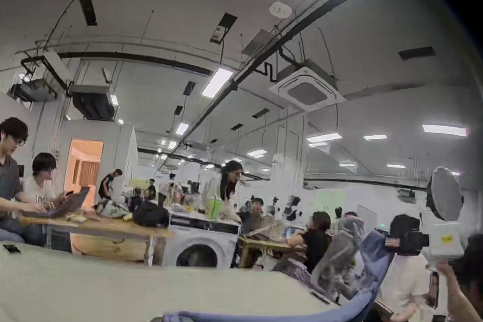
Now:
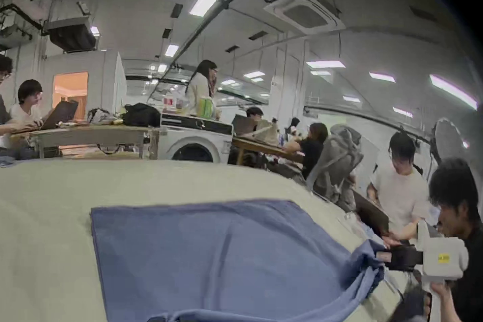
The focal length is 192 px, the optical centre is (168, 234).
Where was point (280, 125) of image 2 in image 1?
[281, 205]
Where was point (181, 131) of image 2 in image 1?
[188, 231]
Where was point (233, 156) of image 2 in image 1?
[237, 255]
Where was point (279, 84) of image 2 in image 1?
[280, 161]
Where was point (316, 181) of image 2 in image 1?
[320, 274]
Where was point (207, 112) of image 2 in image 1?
[215, 212]
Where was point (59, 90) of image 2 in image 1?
[75, 152]
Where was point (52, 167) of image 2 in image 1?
[59, 270]
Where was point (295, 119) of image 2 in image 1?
[296, 198]
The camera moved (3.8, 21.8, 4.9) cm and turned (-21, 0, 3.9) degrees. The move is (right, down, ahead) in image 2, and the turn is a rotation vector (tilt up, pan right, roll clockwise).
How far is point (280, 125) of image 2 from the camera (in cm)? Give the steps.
Match in image 1: (281, 205)
Lens distortion: too large to triangulate
Depth ~ 515.3 cm
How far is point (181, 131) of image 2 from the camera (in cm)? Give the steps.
Match in image 1: (188, 231)
Lens distortion: too large to triangulate
Depth ~ 128.4 cm
